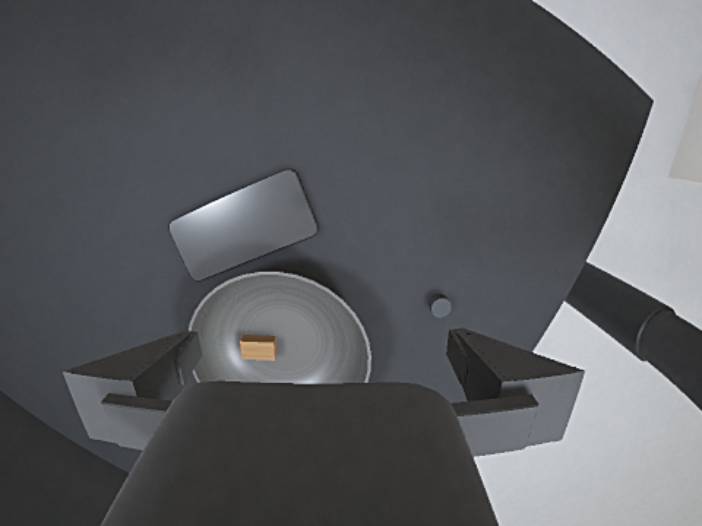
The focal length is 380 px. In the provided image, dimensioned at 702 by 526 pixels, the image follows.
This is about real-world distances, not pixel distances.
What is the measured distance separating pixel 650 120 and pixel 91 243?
5.190 ft

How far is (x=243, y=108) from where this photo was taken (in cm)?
35.2

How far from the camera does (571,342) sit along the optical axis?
3.985ft

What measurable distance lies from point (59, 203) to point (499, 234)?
1.728 ft

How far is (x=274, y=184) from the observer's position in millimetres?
367

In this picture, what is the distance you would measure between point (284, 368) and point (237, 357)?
0.057 meters

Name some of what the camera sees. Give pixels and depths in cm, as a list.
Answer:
- phone [244, 225]: 37.7 cm
- block [258, 347]: 40.1 cm
- bowl [296, 326]: 41.4 cm
- cap [439, 306]: 39.8 cm

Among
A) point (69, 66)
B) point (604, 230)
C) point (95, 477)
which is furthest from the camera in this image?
point (604, 230)

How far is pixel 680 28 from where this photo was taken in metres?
0.876

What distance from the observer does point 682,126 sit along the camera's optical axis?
3.248ft

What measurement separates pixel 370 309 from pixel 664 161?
1360 millimetres

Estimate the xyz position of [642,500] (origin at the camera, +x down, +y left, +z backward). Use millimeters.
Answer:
(1530, -1888, -1592)

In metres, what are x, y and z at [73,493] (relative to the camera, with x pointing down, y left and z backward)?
(0.436, 0.522, -0.487)

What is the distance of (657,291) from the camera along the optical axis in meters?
1.171

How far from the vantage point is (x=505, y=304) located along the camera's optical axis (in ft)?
1.366

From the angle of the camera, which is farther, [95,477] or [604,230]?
[604,230]

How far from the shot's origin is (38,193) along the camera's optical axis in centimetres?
36.6
